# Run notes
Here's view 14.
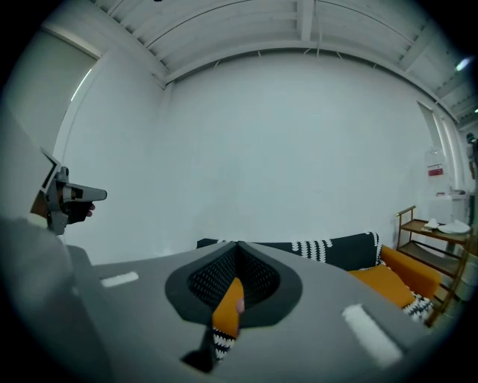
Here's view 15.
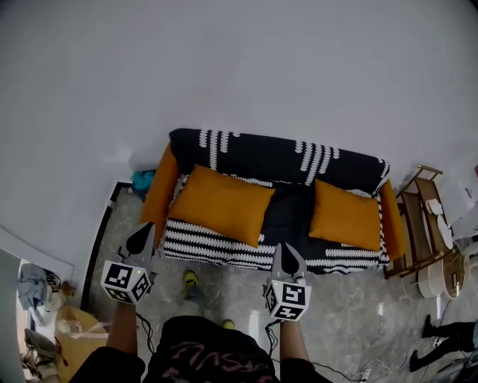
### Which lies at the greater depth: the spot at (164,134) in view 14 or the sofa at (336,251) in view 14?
That would be the spot at (164,134) in view 14.

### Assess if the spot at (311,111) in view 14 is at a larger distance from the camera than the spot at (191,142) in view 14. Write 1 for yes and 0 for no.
0

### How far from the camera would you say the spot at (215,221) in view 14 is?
Close to 91.8 cm.

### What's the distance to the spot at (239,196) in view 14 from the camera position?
Around 87.5 cm.

